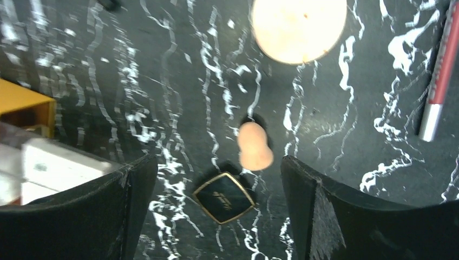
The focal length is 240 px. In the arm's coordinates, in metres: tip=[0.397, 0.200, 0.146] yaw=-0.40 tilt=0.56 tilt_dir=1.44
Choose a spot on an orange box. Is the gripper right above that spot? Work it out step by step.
Orange box: pixel (27, 108)
Spot straight below the gripper: (240, 110)
Offset right in the picture ≈ -0.259 m
Offset up in the picture ≈ 0.000 m
Picture right, in the arm's axes = (cos(yaw), sin(yaw)) = (cos(-0.40), sin(-0.40)) = (0.921, -0.389)
Picture up, in the arm's axes = (-sin(yaw), cos(yaw)) = (0.389, 0.921)
Move = offset right × picture right + offset up × picture up = -0.259 × (0.921, -0.389) + 0.000 × (0.389, 0.921) = (-0.239, 0.101) m
Goal = tip + move = (0.397, 0.200) + (-0.239, 0.101) = (0.158, 0.301) m
Length of the move = √((-0.239)² + 0.101²) = 0.259 m
Lined up (within 0.02 m)? 0.259 ≥ 0.02, so no
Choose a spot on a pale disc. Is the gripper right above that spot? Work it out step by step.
Pale disc: pixel (297, 25)
Spot straight below the gripper: (240, 110)
Offset right in the picture ≈ 0.055 m
Offset up in the picture ≈ 0.088 m
Picture right, in the arm's axes = (cos(yaw), sin(yaw)) = (cos(-0.40), sin(-0.40)) = (0.921, -0.389)
Picture up, in the arm's axes = (-sin(yaw), cos(yaw)) = (0.389, 0.921)
Move = offset right × picture right + offset up × picture up = 0.055 × (0.921, -0.389) + 0.088 × (0.389, 0.921) = (0.085, 0.060) m
Goal = tip + move = (0.397, 0.200) + (0.085, 0.060) = (0.482, 0.260) m
Length of the move = √(0.085² + 0.060²) = 0.104 m
Lined up (within 0.02 m)? 0.104 ≥ 0.02, so no
